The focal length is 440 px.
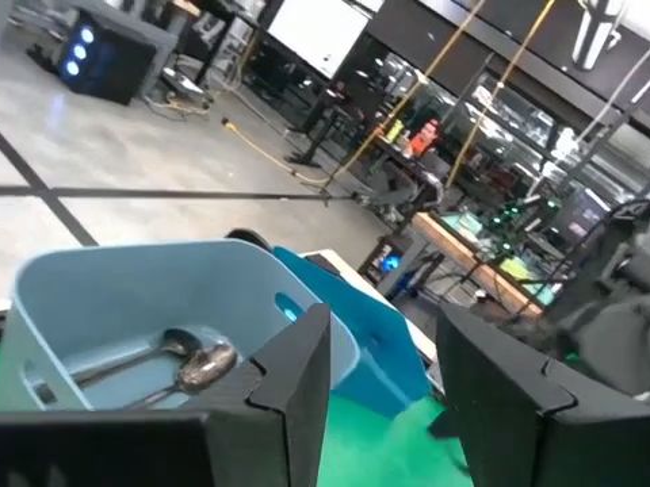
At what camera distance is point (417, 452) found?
0.55m

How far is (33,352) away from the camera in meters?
0.26

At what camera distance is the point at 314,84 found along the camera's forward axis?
5.14 meters

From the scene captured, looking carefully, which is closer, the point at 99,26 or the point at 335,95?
the point at 99,26

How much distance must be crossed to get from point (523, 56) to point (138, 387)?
15.747 feet

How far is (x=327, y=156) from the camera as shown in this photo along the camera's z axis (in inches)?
199.93

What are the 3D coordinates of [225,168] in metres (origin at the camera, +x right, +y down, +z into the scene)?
(-0.744, -0.563, 3.338)

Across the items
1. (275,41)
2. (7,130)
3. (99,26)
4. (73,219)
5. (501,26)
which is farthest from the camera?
(275,41)

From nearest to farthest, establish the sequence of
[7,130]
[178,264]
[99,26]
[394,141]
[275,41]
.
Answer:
1. [178,264]
2. [7,130]
3. [99,26]
4. [394,141]
5. [275,41]

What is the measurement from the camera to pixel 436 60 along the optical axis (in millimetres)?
4564

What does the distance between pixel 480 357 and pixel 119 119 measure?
328.1 cm

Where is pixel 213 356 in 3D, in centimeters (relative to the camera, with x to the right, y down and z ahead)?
(-11.0, 11.2, 43.6)

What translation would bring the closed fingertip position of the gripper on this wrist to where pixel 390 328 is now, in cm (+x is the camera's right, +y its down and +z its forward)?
(9.1, 11.6, 59.1)

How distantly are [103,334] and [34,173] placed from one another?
6.428 ft

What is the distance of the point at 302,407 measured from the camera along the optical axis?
0.225ft

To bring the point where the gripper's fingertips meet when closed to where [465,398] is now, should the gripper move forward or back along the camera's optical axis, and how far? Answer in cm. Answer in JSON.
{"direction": "back", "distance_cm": 2.3}

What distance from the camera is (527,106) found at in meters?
4.28

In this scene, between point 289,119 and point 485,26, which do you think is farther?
point 289,119

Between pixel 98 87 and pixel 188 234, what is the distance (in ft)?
4.63

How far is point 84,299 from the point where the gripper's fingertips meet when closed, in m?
0.30

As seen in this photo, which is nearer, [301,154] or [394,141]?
[394,141]

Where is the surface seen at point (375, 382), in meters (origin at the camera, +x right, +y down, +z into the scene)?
(0.064, 0.173, 0.543)

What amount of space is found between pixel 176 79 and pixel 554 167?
3.60m

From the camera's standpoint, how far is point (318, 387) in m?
0.08

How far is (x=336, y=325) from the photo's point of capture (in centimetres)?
45.0

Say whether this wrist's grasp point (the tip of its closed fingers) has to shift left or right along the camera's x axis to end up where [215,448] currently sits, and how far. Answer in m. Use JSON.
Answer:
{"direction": "left", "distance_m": 0.024}

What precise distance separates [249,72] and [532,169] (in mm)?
3511
